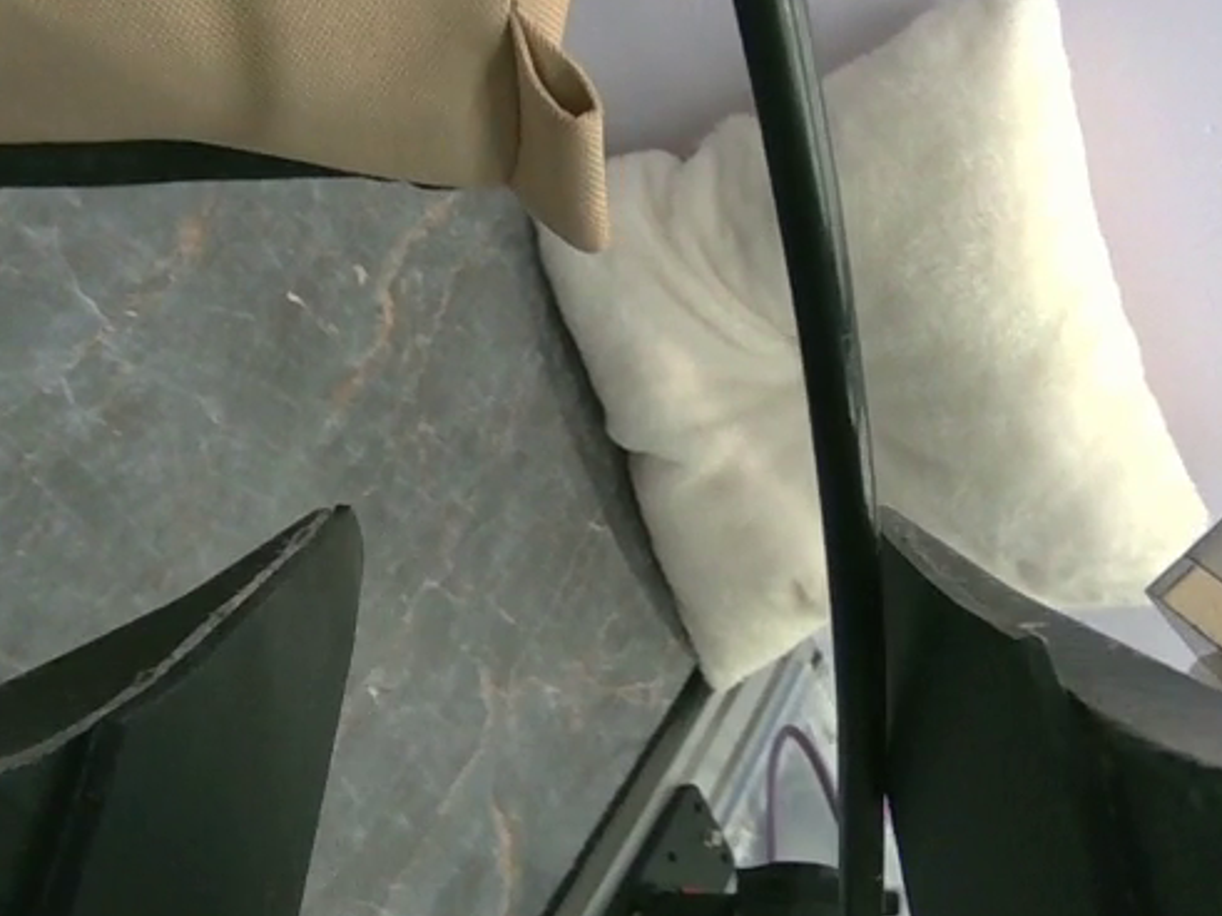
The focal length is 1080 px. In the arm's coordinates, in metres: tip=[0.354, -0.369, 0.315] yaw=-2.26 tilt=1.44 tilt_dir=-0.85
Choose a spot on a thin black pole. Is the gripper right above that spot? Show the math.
Thin black pole: at (859, 626)
Where the gripper would land: (604, 532)
Error right in the picture ≈ 0.010 m
Error up in the picture ≈ -0.017 m
Picture right, in the arm's axes = (cos(yaw), sin(yaw)) = (cos(-2.26), sin(-2.26)) = (-0.636, -0.772)
Picture up, in the arm's axes = (-sin(yaw), cos(yaw)) = (0.772, -0.636)
Move = error right * picture right + error up * picture up = 0.010 * (-0.636, -0.772) + (-0.017) * (0.772, -0.636) = (-0.019, 0.003) m
New position = tip + move = (0.354, -0.369) + (-0.019, 0.003) = (0.335, -0.366) m
Length of the move = sqrt((-0.019)^2 + 0.003^2) = 0.019 m
Lined up (within 0.02 m)? 0.019 < 0.02, so yes
